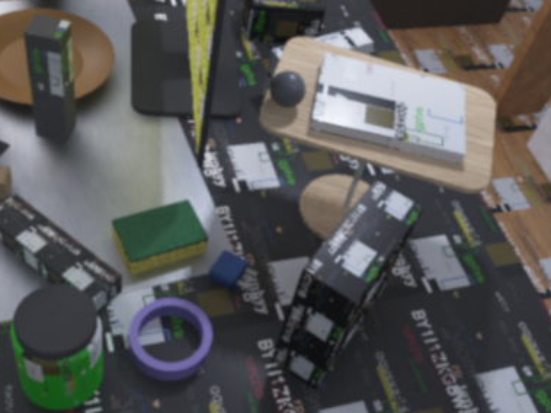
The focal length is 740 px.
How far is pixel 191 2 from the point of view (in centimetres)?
104.5

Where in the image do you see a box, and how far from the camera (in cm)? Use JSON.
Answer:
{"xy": [343, 282], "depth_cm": 73.9}

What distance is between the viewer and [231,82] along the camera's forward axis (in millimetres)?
1177

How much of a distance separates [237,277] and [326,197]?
20.3 cm

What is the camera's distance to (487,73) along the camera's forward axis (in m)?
2.446

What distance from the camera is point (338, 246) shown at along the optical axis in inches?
30.19

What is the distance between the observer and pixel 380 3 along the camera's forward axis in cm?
239.5

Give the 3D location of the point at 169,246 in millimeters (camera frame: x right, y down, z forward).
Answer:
(-133, 50, 932)

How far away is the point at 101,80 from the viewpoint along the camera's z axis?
1.114 metres

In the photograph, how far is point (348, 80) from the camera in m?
0.901

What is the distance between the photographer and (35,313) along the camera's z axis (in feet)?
2.427

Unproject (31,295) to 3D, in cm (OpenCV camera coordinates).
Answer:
(-24.7, 9.0, 75.1)

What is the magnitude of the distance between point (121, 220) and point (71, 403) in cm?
24.4

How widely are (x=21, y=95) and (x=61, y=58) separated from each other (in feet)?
0.570
